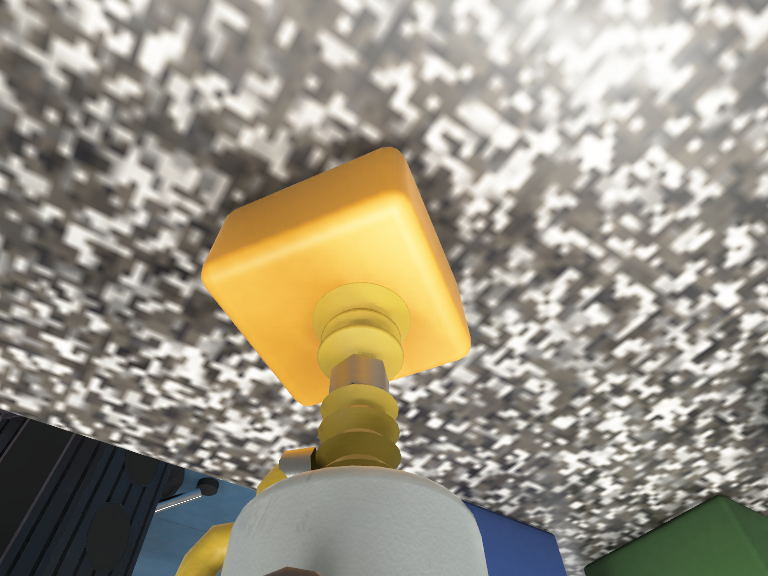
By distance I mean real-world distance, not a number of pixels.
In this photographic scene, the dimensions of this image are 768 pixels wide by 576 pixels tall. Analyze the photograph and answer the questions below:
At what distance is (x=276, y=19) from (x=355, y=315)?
0.235 ft

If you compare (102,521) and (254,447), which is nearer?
(254,447)

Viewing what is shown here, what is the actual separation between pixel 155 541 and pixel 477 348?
2.13m

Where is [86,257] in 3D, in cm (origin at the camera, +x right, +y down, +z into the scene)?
(-9.2, -0.9, 15.2)

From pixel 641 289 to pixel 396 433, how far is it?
0.367ft

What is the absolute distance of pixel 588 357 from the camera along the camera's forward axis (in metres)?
0.18

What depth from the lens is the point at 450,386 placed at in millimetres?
190

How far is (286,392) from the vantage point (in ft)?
0.62

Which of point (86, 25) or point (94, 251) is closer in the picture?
point (86, 25)

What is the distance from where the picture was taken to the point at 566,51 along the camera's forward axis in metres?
0.12

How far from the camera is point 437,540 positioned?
0.06m

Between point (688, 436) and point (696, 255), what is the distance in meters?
0.10

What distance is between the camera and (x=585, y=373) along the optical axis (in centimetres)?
18.8

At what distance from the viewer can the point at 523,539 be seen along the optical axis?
0.24 meters

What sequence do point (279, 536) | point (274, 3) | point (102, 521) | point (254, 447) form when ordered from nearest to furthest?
point (279, 536) < point (274, 3) < point (254, 447) < point (102, 521)

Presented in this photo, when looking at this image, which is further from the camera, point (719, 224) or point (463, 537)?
point (719, 224)

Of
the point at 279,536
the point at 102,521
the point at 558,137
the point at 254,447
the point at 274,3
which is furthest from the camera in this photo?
the point at 102,521

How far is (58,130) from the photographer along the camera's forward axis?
5.06 inches

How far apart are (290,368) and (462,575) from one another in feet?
0.26

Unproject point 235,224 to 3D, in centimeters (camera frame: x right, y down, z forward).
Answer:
(-3.9, -1.7, 12.9)

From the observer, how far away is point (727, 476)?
232 mm

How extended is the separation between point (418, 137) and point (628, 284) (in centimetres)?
8.8

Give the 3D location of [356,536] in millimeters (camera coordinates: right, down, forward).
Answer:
(-3, 31, 61)
